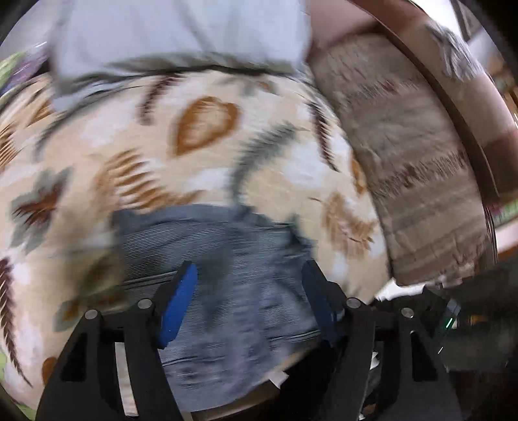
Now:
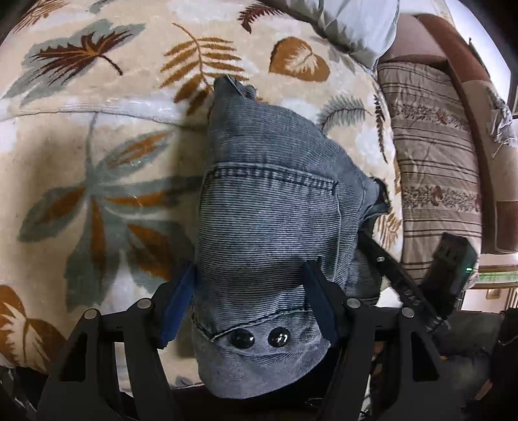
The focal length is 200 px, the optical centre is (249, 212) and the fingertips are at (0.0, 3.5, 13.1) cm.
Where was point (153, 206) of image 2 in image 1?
[114, 302]
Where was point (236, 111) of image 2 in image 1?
[124, 246]
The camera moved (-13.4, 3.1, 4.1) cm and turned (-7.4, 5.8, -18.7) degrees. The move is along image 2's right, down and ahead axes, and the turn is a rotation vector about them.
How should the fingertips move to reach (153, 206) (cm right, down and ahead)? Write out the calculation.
In image 1: (114, 302)
Lens distortion: too large to triangulate
Depth by eye ≈ 13.5 cm
Right of the camera ≈ -7.1 cm
Down from the camera ≈ -0.4 cm
From the fingertips = (right, down, depth) − fingertips = (-7.1, -0.4, 13.5) − (0.0, 3.5, 13.1) = (-7.1, -3.9, 0.4) cm
Between the fingers? no
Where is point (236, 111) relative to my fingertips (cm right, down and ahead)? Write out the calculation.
In image 1: (124, 246)
Lens distortion: too large to triangulate
Depth by eye ≈ 11.2 cm
Right of the camera ≈ -0.8 cm
Down from the camera ≈ -6.2 cm
From the fingertips = (right, down, depth) − fingertips = (-0.8, -6.2, 11.2) − (0.0, 3.5, 13.1) = (-0.8, -9.7, -1.9) cm
Between the fingers? no
